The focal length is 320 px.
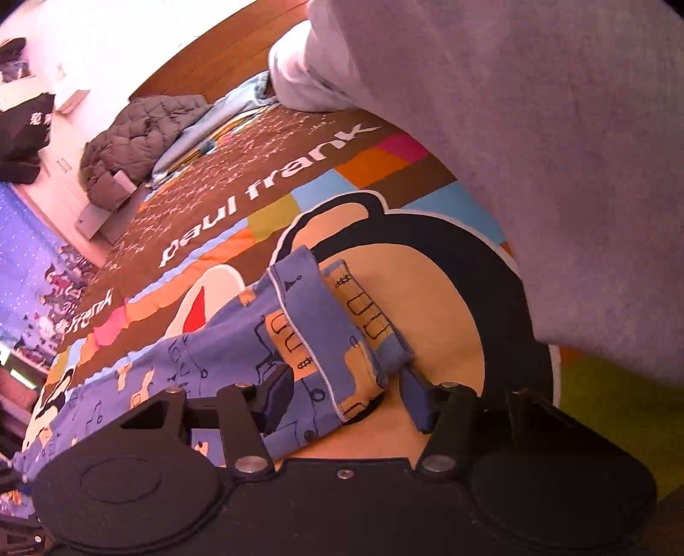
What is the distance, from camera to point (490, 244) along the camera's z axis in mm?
176

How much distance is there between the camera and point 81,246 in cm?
109.6

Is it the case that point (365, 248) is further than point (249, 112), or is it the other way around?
point (249, 112)

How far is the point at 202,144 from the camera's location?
1.12 metres

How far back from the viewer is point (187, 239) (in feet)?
1.49

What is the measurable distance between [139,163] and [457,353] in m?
1.46

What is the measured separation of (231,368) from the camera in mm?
207

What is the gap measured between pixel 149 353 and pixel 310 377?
203 mm

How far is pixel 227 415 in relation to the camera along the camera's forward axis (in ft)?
0.24

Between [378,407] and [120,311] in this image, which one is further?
[120,311]

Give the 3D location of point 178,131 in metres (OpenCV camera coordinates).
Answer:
(-0.763, -0.744, 1.156)

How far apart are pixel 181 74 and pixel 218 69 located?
8.27 inches

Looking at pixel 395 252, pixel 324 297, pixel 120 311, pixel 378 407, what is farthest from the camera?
pixel 120 311

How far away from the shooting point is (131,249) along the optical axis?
66.0 cm

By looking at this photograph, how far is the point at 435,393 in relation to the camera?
9.5 centimetres

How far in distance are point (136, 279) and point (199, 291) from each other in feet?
0.90

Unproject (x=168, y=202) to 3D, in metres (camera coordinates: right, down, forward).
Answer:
(-0.533, -0.278, 0.815)

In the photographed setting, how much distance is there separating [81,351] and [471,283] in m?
0.64

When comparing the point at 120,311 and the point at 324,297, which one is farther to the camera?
the point at 120,311

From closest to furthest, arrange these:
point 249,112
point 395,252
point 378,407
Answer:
1. point 378,407
2. point 395,252
3. point 249,112

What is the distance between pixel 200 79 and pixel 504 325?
1766 mm

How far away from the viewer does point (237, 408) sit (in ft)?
0.26

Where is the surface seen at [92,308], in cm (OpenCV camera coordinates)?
(-56.3, 2.9, 53.9)
